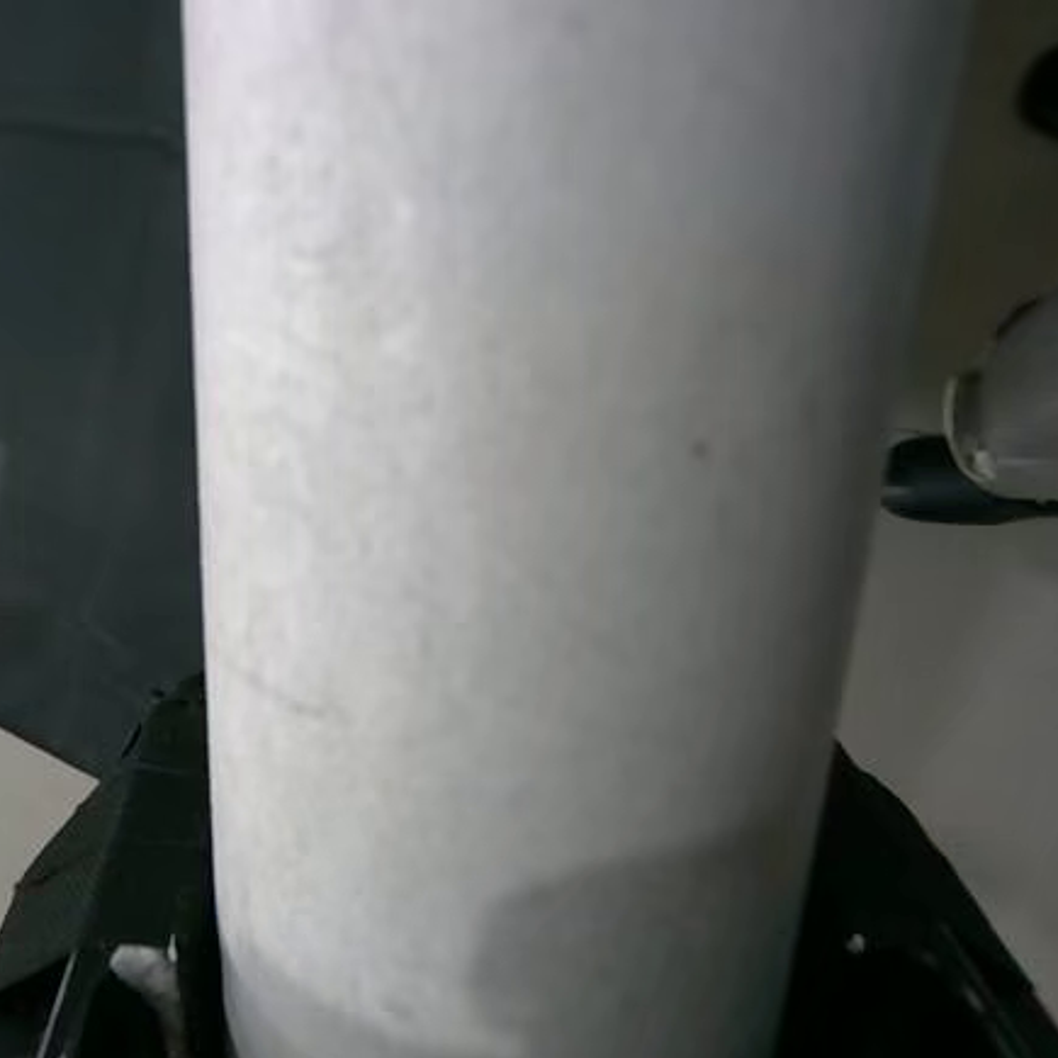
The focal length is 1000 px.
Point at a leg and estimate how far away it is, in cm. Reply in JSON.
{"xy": [546, 490], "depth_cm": 4.9}
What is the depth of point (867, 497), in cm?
5.7
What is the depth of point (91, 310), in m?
0.257
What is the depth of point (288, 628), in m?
0.055
